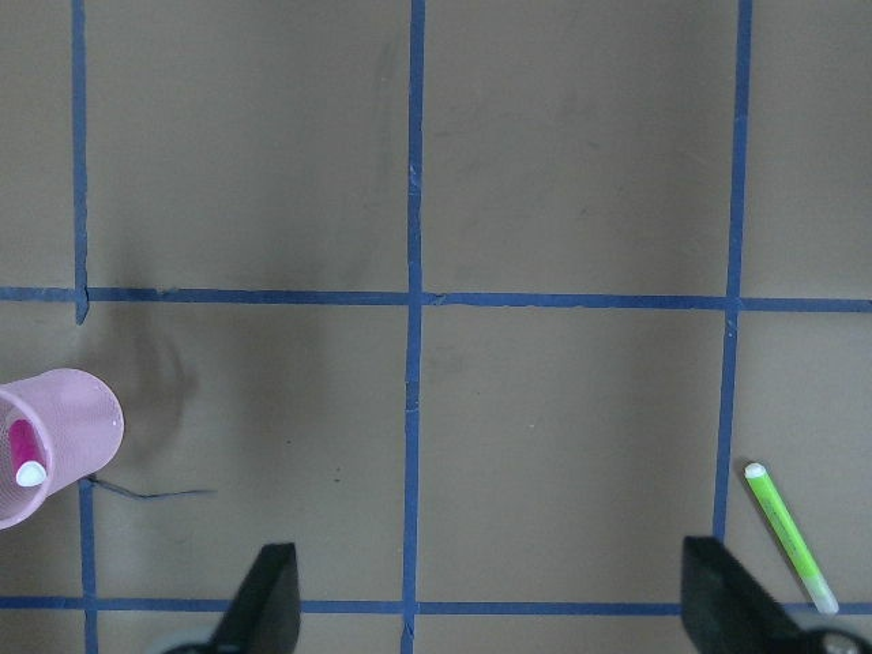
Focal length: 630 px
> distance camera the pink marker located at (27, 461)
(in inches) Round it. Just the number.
15
